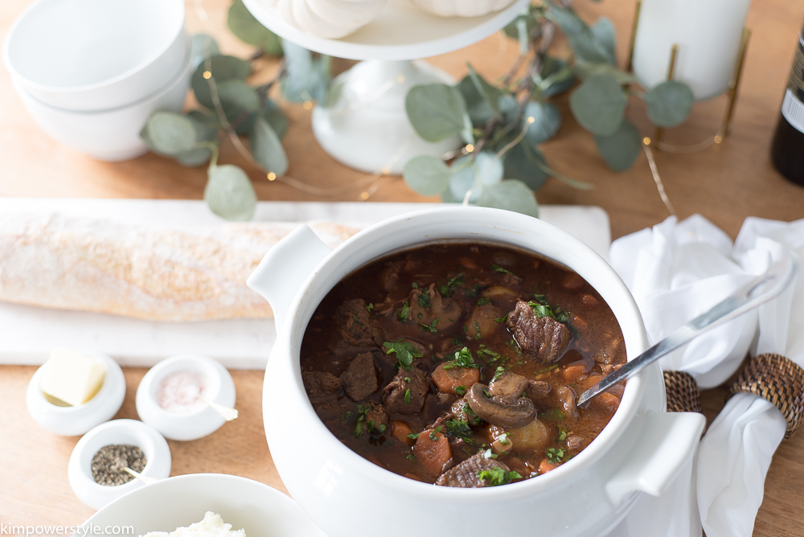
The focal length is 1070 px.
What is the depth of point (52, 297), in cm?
86.4
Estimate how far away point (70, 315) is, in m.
0.876
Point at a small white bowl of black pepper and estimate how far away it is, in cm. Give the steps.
Position in the image: (116, 461)
Edges: (70, 482), (164, 439)
Apparent span = √((164 − 70)² + (482 − 439)²) = 103 px
Real span ≈ 7.4 cm
Distance = focal length × real span / apparent span = 1070 × 7.4 / 103 = 76.9 cm
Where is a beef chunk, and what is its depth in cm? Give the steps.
Position in the image: (469, 473)
Edges: (436, 483), (503, 462)
Apparent span = √((503 − 436)² + (483 − 462)²) = 70 px
Real span ≈ 4.2 cm
Distance = focal length × real span / apparent span = 1070 × 4.2 / 70 = 64.2 cm
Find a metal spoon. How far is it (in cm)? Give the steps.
Position in the image: (704, 323)
Edges: (576, 403), (796, 265)
Apparent span = √((796 − 576)² + (403 − 265)²) = 260 px
Real span ≈ 14.4 cm
Distance = focal length × real span / apparent span = 1070 × 14.4 / 260 = 59.3 cm
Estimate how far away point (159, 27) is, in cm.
101.9
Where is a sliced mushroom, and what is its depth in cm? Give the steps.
Position in the image: (500, 408)
Edges: (466, 398), (533, 418)
Apparent span = √((533 − 466)² + (418 − 398)²) = 70 px
Real span ≈ 4.2 cm
Distance = focal length × real span / apparent span = 1070 × 4.2 / 70 = 64.2 cm
